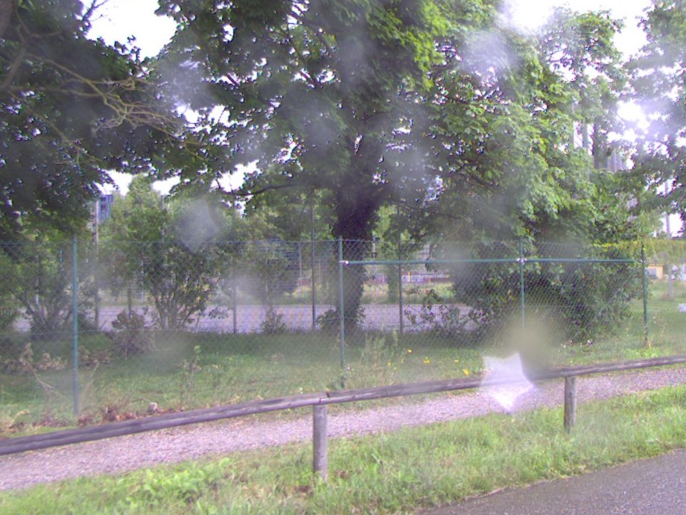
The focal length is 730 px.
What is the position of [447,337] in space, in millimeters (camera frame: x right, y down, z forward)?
(2164, 1598, 15268)

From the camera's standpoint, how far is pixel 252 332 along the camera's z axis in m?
17.2

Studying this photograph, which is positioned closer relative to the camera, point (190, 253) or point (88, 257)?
point (190, 253)

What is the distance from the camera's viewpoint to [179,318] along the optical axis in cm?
1935

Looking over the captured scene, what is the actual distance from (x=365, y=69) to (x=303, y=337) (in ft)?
22.2

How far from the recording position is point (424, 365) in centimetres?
1007

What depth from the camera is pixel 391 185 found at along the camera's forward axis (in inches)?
654

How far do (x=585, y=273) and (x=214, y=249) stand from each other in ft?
33.8

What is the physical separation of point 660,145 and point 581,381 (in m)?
16.7

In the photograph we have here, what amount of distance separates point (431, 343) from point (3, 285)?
51.2ft

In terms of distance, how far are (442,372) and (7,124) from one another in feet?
40.6

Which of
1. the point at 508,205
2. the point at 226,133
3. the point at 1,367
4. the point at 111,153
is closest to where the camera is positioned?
the point at 1,367

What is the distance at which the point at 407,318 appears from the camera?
62.5 ft

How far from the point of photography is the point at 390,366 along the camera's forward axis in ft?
35.3

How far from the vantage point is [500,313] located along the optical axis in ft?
48.2

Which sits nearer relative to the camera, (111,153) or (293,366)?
(293,366)

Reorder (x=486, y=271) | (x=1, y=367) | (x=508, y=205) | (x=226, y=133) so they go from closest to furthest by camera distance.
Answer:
(x=1, y=367)
(x=508, y=205)
(x=486, y=271)
(x=226, y=133)

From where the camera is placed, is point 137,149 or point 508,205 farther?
point 137,149

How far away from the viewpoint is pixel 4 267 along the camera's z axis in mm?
23497

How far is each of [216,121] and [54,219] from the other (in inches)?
191

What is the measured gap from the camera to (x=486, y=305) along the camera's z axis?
15.0 metres

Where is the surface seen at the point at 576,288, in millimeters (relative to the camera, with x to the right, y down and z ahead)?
(4498, 559, 14180)

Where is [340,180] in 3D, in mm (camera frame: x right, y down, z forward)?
(-67, -1756, 17309)
